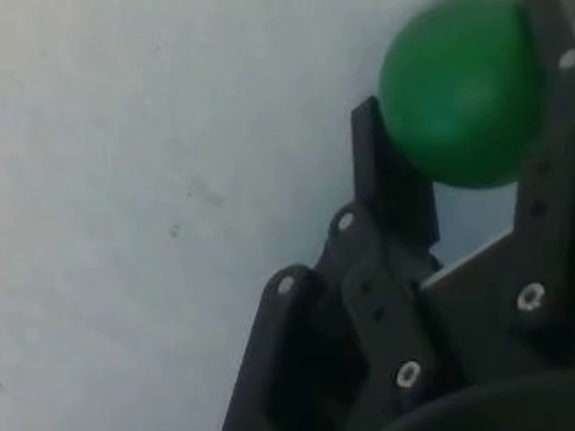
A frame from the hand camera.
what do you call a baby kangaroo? a joey
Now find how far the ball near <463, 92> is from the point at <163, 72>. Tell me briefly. The distance is about 7.7 cm.
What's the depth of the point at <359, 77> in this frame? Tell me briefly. The depth is 26.8 cm.
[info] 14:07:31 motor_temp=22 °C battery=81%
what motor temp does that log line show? the log line shows a motor temp of 22 °C.
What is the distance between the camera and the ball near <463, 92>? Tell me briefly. Estimated at 23.4 cm.
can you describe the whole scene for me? a black robot gripper with visible screws has a smooth green ball at its fingers, over in the upper right. the rest of the view is a plain, pale surface with a few small specks on it.
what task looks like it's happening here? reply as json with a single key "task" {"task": "gripping a green ball"}
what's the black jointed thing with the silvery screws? a robot gripper
